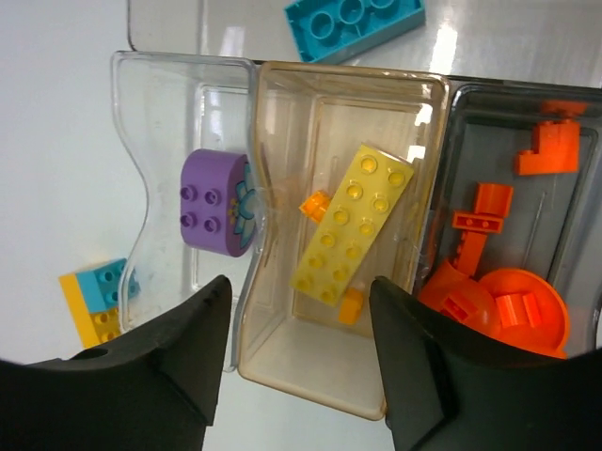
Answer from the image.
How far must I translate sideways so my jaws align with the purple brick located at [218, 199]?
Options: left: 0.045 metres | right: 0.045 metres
left: 0.045 metres
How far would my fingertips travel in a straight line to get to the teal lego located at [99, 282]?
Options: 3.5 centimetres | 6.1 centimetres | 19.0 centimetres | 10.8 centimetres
19.0 centimetres
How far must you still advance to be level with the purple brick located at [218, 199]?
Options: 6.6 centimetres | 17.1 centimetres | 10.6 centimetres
6.6 centimetres
